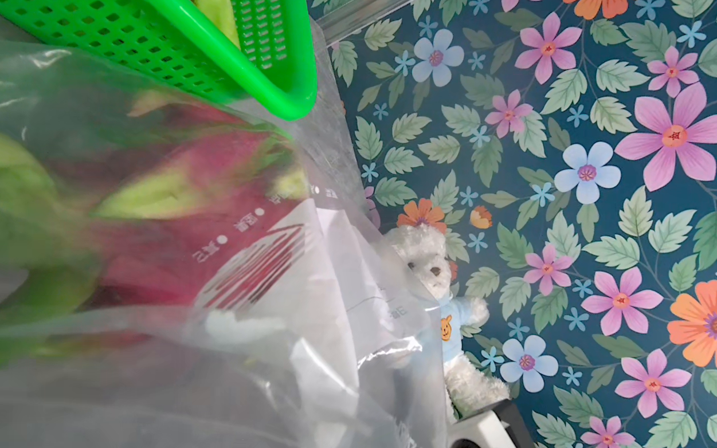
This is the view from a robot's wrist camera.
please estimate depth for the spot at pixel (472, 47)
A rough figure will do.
~662 mm
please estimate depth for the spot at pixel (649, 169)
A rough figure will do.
~563 mm
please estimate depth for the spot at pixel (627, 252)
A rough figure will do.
~570 mm
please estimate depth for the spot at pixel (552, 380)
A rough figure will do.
~603 mm
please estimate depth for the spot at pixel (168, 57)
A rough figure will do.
~226 mm
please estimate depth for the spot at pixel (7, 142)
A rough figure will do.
~159 mm
